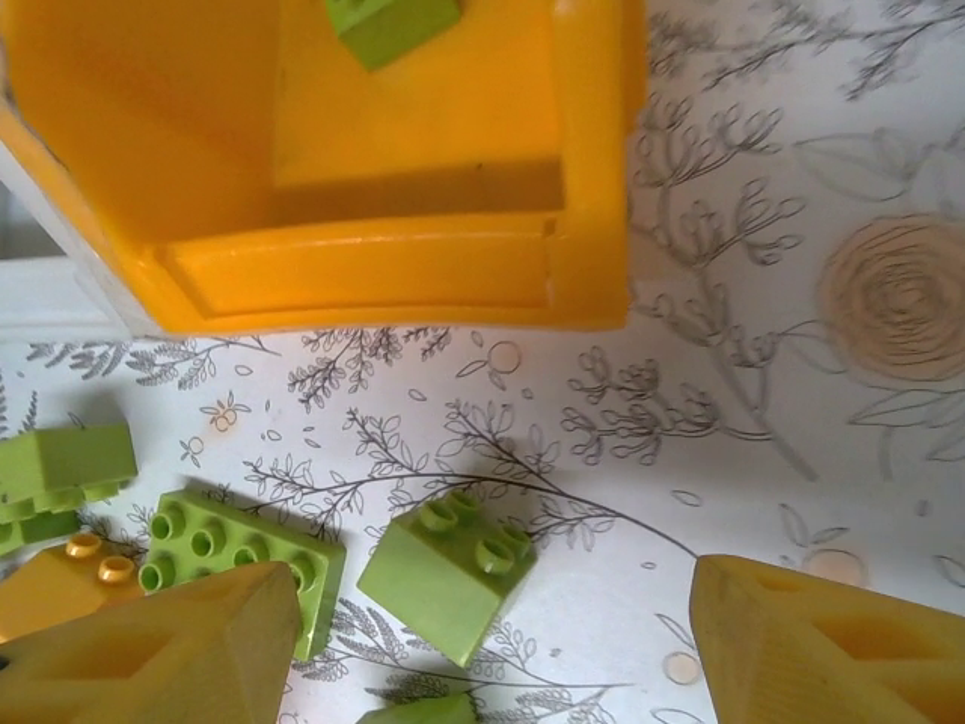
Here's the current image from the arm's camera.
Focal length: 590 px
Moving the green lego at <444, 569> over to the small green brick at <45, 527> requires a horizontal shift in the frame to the left.
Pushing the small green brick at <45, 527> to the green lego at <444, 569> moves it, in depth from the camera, closer
